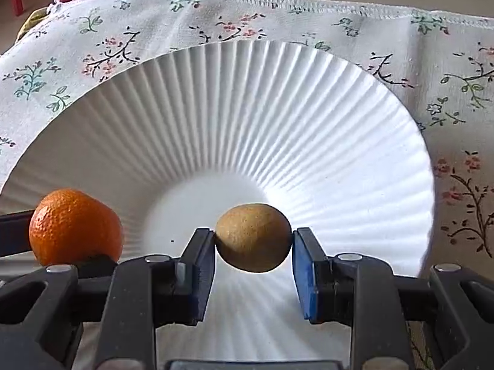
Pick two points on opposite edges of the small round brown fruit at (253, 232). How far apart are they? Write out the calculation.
True size ≈ 2.2 cm
Edge pixels: (253, 203), (253, 272)
Size in the image = 272 - 203 = 69 px
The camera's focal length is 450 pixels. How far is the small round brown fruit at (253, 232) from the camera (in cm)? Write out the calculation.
Depth = focal length × true size / size in the image = 450 × 2.2 / 69 = 14.3 cm
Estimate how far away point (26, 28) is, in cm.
45.1
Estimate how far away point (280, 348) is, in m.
0.146
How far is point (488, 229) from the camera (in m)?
0.190
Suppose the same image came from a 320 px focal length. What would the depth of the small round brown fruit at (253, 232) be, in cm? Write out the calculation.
Depth = focal length × true size / size in the image = 320 × 2.2 / 69 = 10.2 cm
